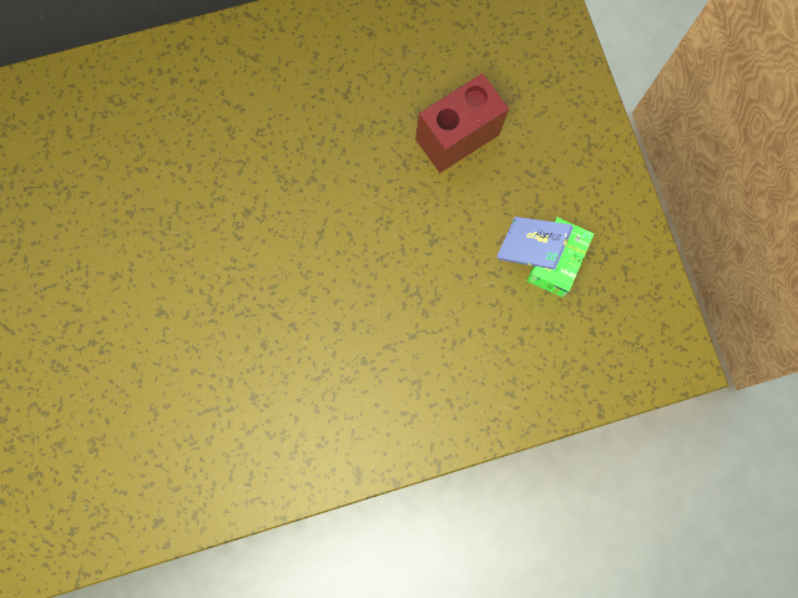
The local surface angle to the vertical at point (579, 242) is 90 deg.
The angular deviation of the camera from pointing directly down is 12 deg.
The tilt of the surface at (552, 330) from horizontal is 0 deg.
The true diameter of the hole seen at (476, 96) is 2.5 cm.
